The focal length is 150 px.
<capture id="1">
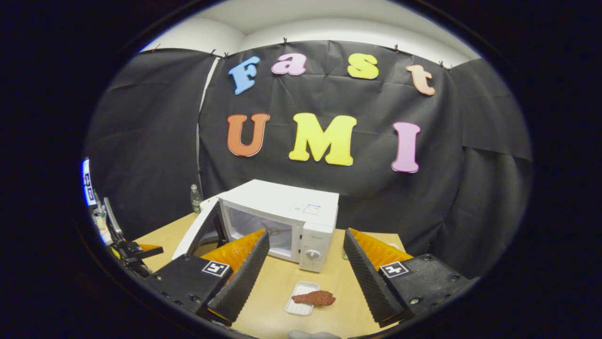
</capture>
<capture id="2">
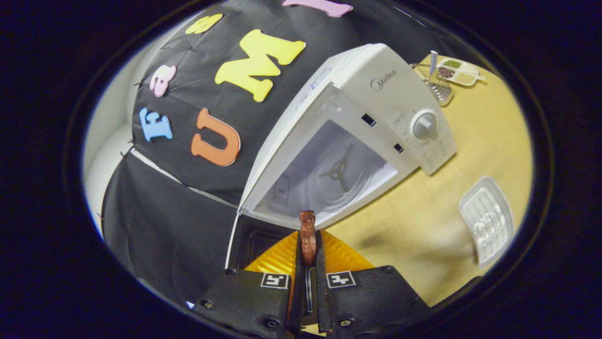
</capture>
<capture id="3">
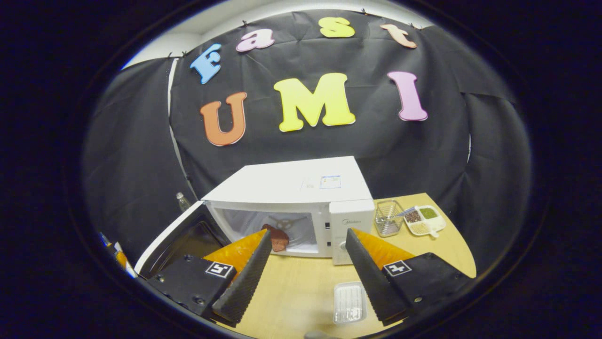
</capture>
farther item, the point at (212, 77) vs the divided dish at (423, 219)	point at (212, 77)
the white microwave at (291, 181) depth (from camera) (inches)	14.2
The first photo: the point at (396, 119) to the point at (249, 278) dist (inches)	36.1
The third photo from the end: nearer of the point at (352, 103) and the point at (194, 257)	point at (194, 257)
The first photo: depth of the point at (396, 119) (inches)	26.4
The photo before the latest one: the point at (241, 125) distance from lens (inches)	23.7
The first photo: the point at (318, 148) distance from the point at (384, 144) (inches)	14.8
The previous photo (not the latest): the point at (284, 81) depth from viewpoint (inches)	19.9
